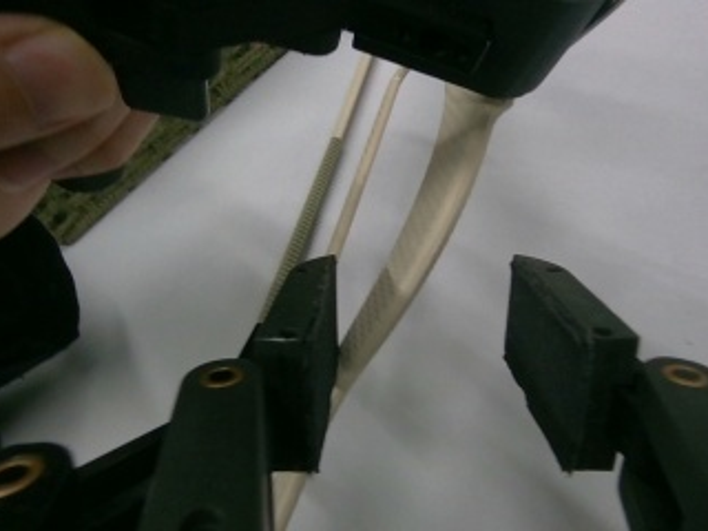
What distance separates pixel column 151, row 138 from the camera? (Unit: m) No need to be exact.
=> 0.30 m.
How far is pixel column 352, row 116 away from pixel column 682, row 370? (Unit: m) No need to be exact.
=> 0.21 m.
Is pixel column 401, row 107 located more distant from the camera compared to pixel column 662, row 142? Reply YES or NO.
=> YES.
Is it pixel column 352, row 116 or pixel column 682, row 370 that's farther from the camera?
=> Pixel column 352, row 116.
